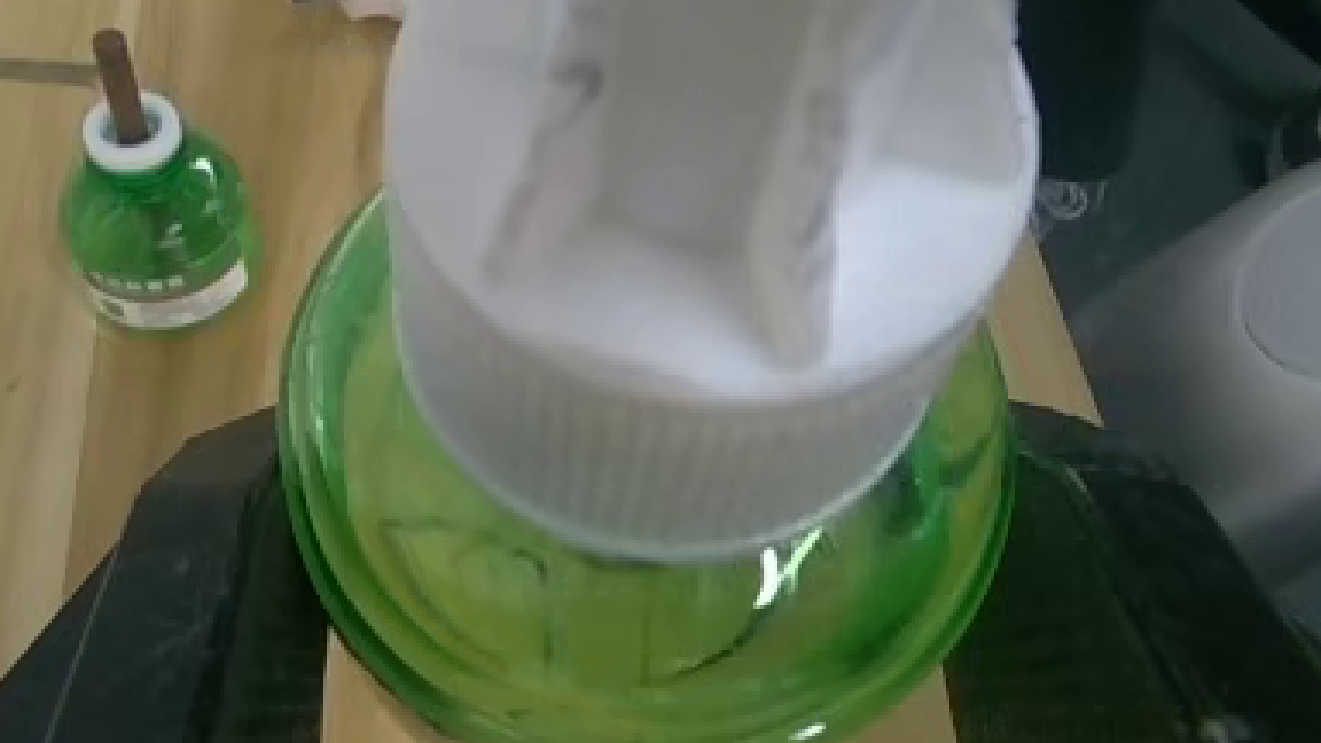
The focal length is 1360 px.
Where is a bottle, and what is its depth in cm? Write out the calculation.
Pixel: (156, 218)
Endpoints: (65, 207), (224, 153)
Size in pixels = sqrt((224 - 65)**2 + (207 - 153)**2) = 168 px
Physical size ~ 3.8 cm
Depth = focal length * physical size / size in pixels = 1360 * 3.8 / 168 = 30.8 cm
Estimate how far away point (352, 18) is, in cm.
38.4
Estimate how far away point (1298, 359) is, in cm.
35.4
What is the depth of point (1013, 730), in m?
0.077
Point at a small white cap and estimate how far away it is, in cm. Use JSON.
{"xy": [617, 180], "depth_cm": 5.5}
